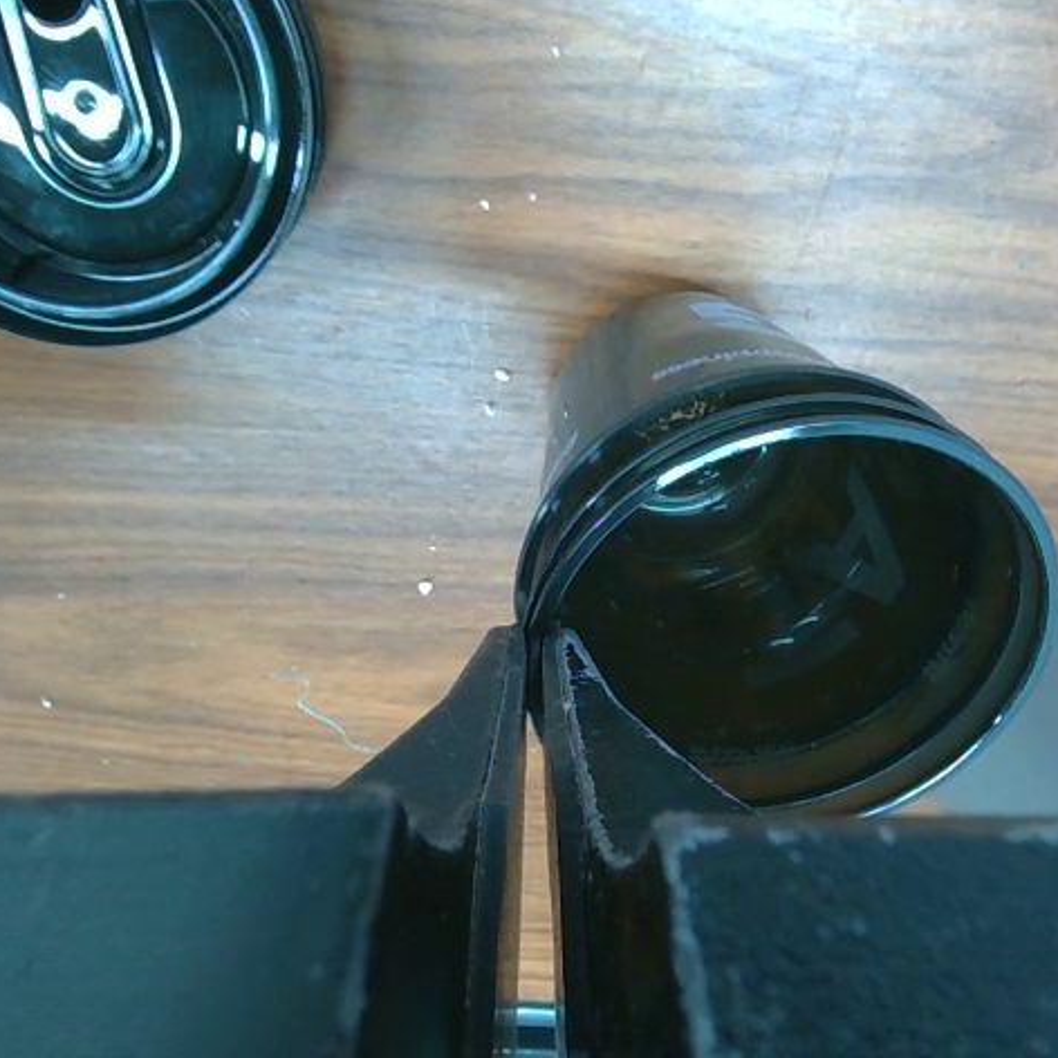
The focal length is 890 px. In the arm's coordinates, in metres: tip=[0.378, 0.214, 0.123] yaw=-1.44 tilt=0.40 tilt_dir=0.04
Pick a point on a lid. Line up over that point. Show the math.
Lid: at (88, 160)
Going straight down, the gripper lands at: (523, 416)
Gap right in the picture ≈ -0.089 m
Gap up in the picture ≈ 0.070 m
Picture right, in the arm's axes = (cos(yaw), sin(yaw)) = (cos(-1.44), sin(-1.44)) = (0.130, -0.991)
Picture up, in the arm's axes = (-sin(yaw), cos(yaw)) = (0.991, 0.130)
Move = gap right × picture right + gap up × picture up = -0.089 × (0.130, -0.991) + 0.070 × (0.991, 0.130) = (0.058, 0.097) m
Goal = tip + move = (0.378, 0.214) + (0.058, 0.097) = (0.436, 0.311) m
Distance to move = √(0.058² + 0.097²) = 0.113 m
Lined up to begin with (within 0.02 m)? 0.113 ≥ 0.02, so no
